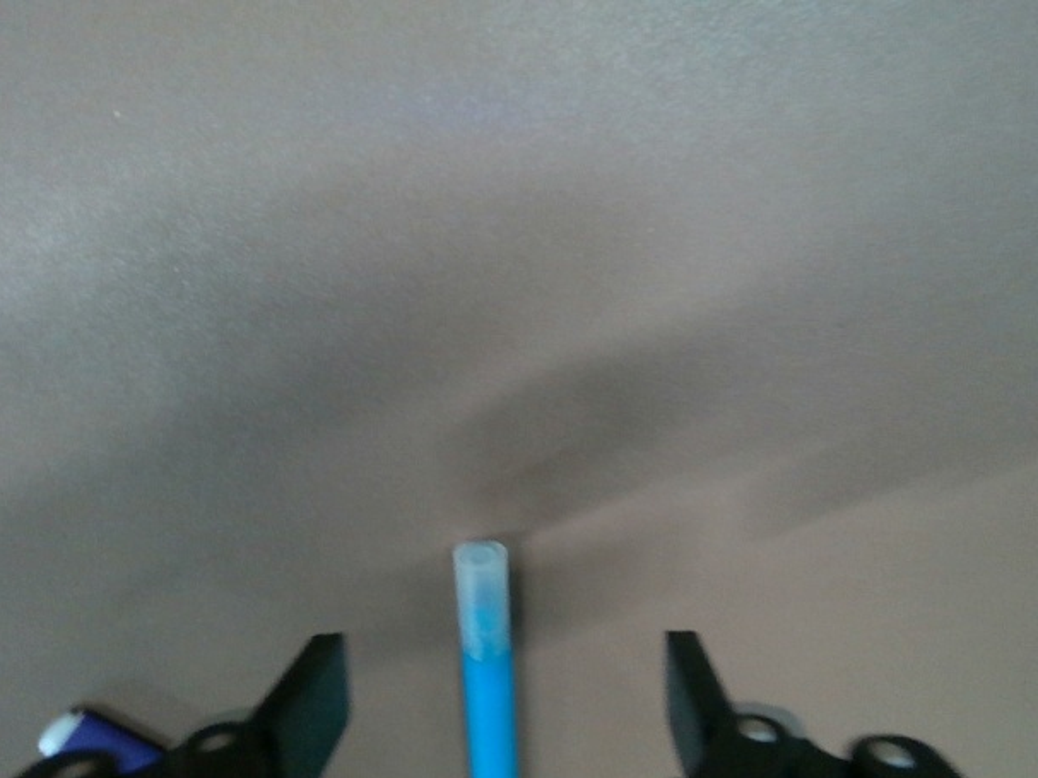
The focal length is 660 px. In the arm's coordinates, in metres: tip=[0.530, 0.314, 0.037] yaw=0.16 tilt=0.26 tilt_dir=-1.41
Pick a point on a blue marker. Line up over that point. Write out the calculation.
Blue marker: at (479, 559)
Where the gripper would land: (512, 562)
Offset right in the picture ≈ -0.009 m
Offset up in the picture ≈ 0.001 m
Picture right, in the arm's axes = (cos(yaw), sin(yaw)) = (cos(0.16), sin(0.16)) = (0.987, 0.159)
Picture up, in the arm's axes = (-sin(yaw), cos(yaw)) = (-0.159, 0.987)
Move = offset right × picture right + offset up × picture up = -0.009 × (0.987, 0.159) + 0.001 × (-0.159, 0.987) = (-0.009, 0.000) m
New position = tip + move = (0.530, 0.314) + (-0.009, 0.000) = (0.521, 0.314) m
Length of the move = √((-0.009)² + 0.000²) = 0.009 m
Lined up before the move (within 0.02 m)? 0.009 < 0.02, so yes
